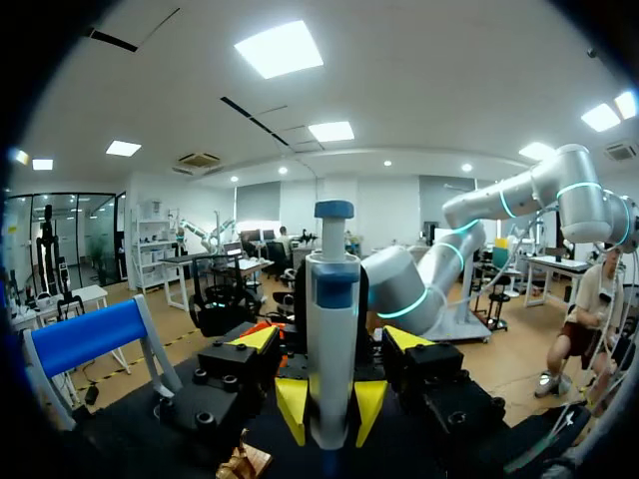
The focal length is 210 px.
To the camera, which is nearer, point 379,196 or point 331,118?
point 331,118

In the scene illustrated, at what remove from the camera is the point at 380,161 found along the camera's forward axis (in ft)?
13.220

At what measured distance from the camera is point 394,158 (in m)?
3.770

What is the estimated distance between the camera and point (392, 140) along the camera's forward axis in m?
3.135

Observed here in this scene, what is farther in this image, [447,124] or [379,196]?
[379,196]

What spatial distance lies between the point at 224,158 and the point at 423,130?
3.626 m

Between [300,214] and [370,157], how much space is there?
2514 millimetres

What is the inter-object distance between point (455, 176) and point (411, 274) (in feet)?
18.462

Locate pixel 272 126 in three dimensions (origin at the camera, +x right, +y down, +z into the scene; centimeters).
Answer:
(-81.7, -176.0, 257.0)

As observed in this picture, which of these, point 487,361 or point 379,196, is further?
point 379,196

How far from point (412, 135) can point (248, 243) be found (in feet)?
14.521

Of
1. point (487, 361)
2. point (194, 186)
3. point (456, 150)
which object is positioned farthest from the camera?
point (194, 186)

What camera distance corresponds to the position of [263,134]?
2.783 metres

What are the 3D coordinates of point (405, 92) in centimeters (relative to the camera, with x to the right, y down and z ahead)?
(83.1, -171.8, 172.7)

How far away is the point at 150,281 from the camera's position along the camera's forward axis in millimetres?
3134

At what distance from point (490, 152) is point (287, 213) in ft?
16.814

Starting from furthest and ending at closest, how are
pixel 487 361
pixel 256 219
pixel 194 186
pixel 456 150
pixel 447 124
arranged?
pixel 256 219, pixel 194 186, pixel 456 150, pixel 447 124, pixel 487 361

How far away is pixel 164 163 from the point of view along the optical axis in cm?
297.4

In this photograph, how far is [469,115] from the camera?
1.878 m

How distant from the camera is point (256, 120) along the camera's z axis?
2.304 meters

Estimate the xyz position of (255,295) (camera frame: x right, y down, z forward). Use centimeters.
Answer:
(-59.5, 37.0, 159.8)

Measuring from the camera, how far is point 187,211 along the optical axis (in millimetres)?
4332

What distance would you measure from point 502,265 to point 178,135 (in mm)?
4565
